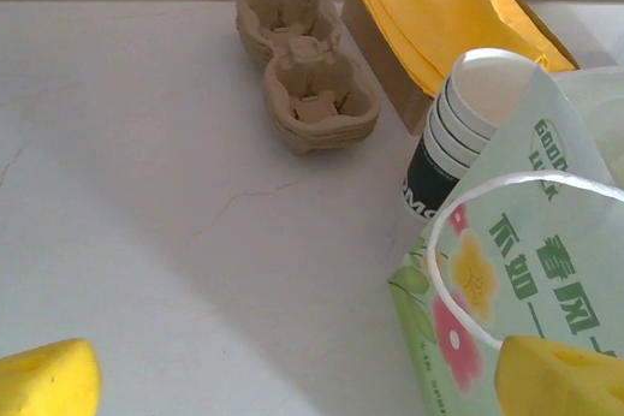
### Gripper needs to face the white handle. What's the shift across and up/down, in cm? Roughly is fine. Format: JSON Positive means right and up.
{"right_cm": 9, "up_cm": 0}

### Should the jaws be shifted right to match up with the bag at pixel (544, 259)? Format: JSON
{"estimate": true}

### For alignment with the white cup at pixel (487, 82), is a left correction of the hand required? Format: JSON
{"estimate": false}

